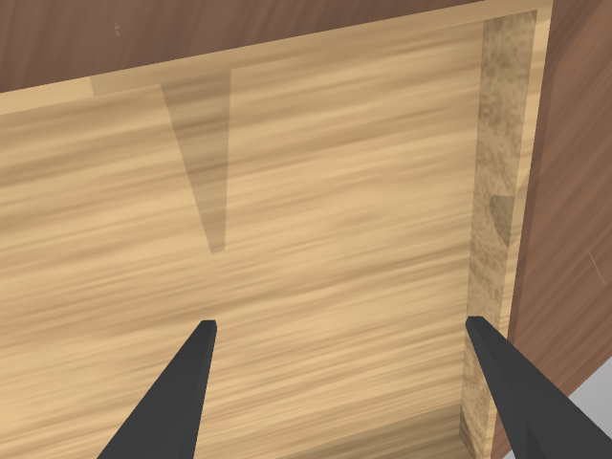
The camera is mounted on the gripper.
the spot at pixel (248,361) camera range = 15.2 centimeters
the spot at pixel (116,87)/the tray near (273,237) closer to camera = The spot at pixel (116,87)
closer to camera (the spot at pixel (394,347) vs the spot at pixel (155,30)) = The spot at pixel (155,30)
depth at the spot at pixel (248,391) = 16.0 centimeters
